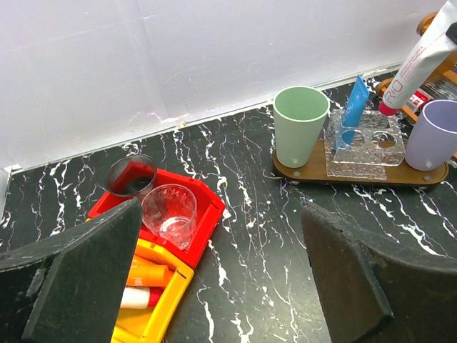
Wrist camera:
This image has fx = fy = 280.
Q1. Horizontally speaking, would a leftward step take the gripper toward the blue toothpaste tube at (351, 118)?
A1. No

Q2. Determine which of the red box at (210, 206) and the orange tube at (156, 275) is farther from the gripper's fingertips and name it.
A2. The red box

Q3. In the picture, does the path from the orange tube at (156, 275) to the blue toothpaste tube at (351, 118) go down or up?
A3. Up

